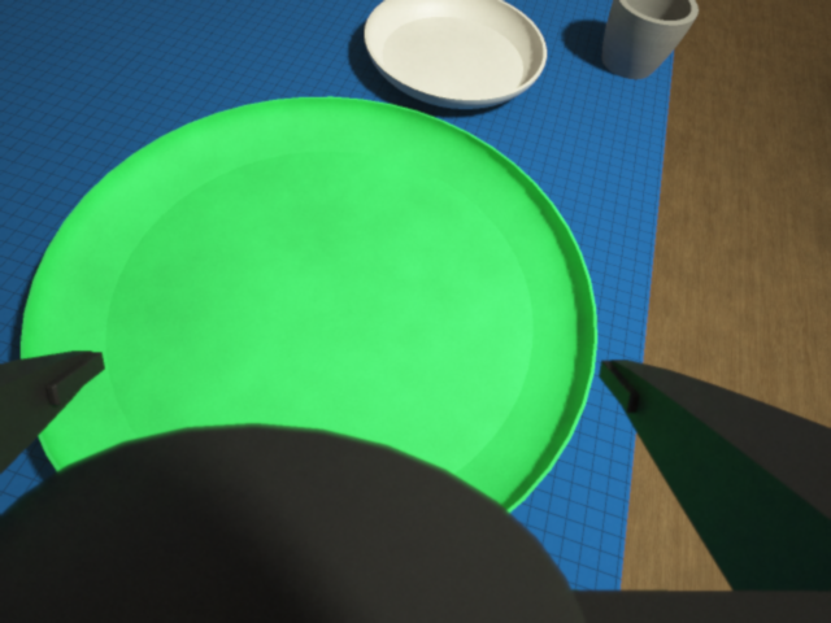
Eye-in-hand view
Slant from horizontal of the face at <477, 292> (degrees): 0°
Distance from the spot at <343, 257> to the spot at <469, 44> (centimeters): 22.0 cm
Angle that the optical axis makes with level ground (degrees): 60°
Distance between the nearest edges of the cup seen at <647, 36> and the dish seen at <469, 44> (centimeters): 5.0 cm
